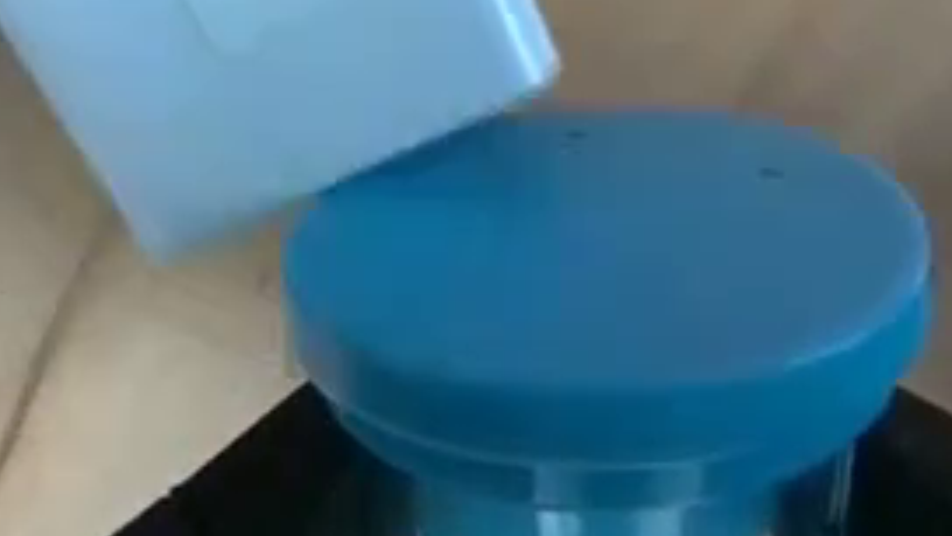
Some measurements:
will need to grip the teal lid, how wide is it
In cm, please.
4.1

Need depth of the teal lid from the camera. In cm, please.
7.3

